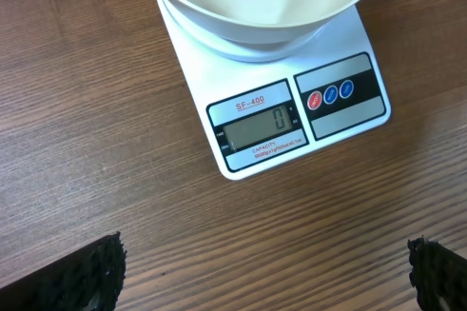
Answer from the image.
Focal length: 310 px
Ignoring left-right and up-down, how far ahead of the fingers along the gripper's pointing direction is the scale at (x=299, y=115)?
Approx. 0.161 m.

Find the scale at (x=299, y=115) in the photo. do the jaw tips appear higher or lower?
Lower.

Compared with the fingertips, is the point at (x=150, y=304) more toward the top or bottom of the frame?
Bottom.

